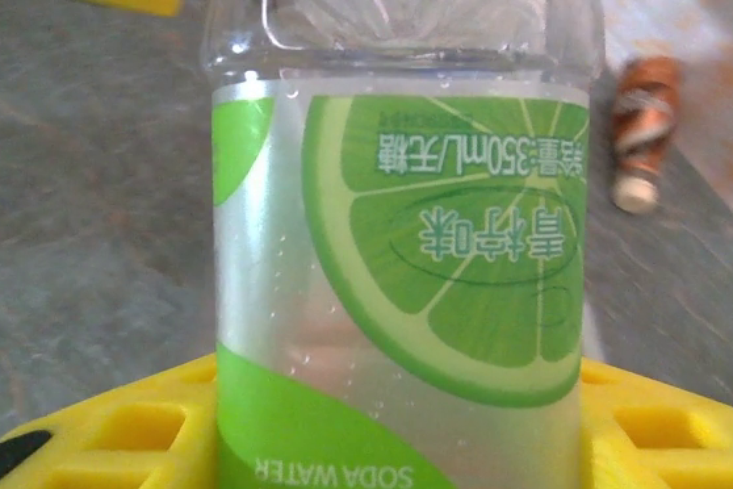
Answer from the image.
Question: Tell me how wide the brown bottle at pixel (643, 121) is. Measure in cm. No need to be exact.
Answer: 5 cm

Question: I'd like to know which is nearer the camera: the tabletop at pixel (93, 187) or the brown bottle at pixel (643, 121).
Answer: The tabletop

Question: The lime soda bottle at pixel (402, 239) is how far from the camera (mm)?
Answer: 59 mm

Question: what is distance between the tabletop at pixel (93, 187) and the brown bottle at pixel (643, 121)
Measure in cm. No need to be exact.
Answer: 46 cm

